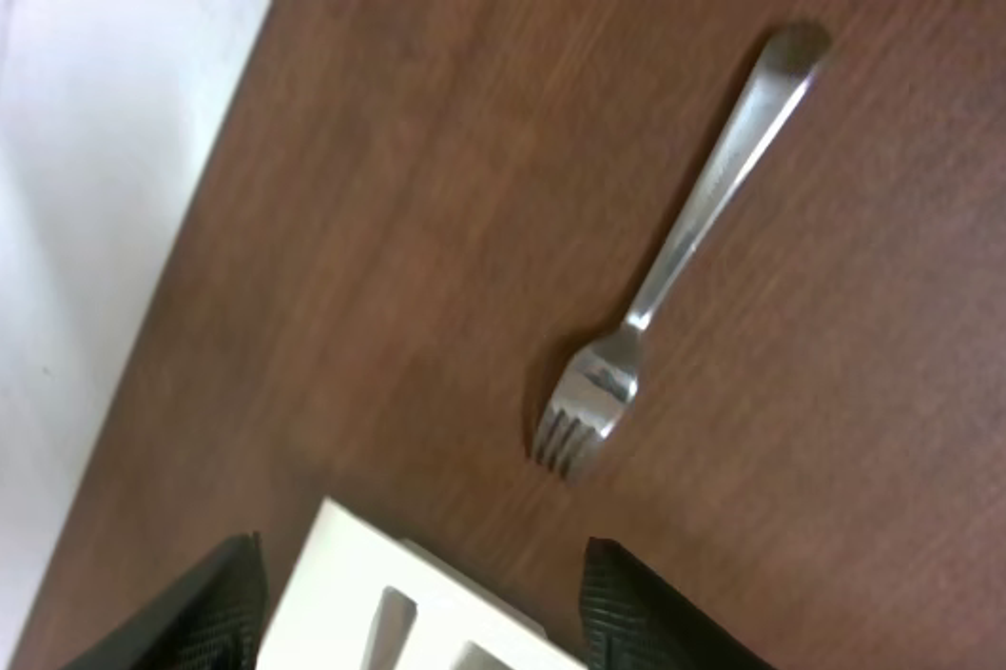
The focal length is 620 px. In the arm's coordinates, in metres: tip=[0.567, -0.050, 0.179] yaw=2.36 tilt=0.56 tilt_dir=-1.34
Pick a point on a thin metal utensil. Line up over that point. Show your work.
Thin metal utensil: at (598, 387)
Where the gripper would land: (621, 373)
Error right in the picture ≈ -0.009 m
Error up in the picture ≈ -0.006 m
Picture right, in the arm's axes = (cos(yaw), sin(yaw)) = (cos(2.36), sin(2.36)) = (-0.710, 0.704)
Picture up, in the arm's axes = (-sin(yaw), cos(yaw)) = (-0.704, -0.710)
Move = error right · picture right + error up · picture up = -0.009 · (-0.710, 0.704) + (-0.006) · (-0.704, -0.710) = (0.011, -0.002) m
Target = tip + move = (0.567, -0.050) + (0.011, -0.002) = (0.578, -0.052) m
Length of the move = √(0.011² + (-0.002)²) = 0.011 m
Already lined up (within 0.02 m)? 0.011 < 0.02, so yes
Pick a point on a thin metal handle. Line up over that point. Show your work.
Thin metal handle: at (795, 48)
Where the gripper would land: (621, 373)
Error right in the picture ≈ 0.051 m
Error up in the picture ≈ 0.117 m
Picture right, in the arm's axes = (cos(yaw), sin(yaw)) = (cos(2.36), sin(2.36)) = (-0.710, 0.704)
Picture up, in the arm's axes = (-sin(yaw), cos(yaw)) = (-0.704, -0.710)
Move = error right · picture right + error up · picture up = 0.051 · (-0.710, 0.704) + 0.117 · (-0.704, -0.710) = (-0.119, -0.047) m
Target = tip + move = (0.567, -0.050) + (-0.119, -0.047) = (0.448, -0.097) m
Length of the move = √((-0.119)² + (-0.047)²) = 0.128 m
Already lined up (within 0.02 m)? 0.128 ≥ 0.02, so no
